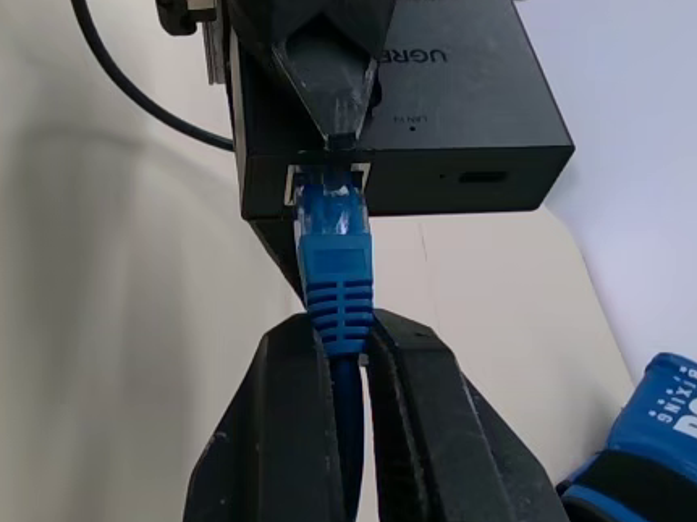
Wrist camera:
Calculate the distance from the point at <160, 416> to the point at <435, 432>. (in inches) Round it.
7 in.
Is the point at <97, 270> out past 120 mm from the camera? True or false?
True.
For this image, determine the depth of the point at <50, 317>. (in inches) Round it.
8 in.
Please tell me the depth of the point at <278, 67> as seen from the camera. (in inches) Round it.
4 in.
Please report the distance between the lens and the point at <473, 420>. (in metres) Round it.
0.07 m.
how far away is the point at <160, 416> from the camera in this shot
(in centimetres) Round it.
22 cm.
